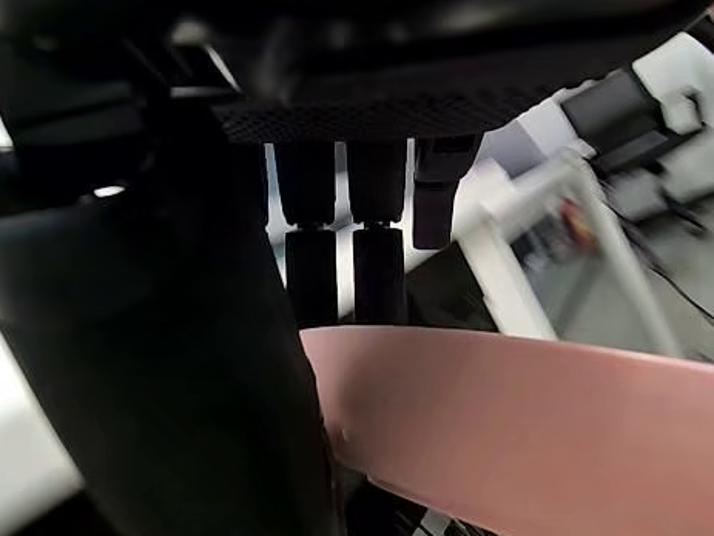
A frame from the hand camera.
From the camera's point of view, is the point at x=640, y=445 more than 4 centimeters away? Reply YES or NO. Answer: YES
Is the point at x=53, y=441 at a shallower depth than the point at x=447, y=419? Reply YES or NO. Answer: NO
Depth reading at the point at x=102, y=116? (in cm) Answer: 4.7 centimeters or so.
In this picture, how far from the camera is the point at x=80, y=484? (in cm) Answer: Estimated at 18.7 centimeters.
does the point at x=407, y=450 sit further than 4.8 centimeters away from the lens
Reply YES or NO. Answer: YES
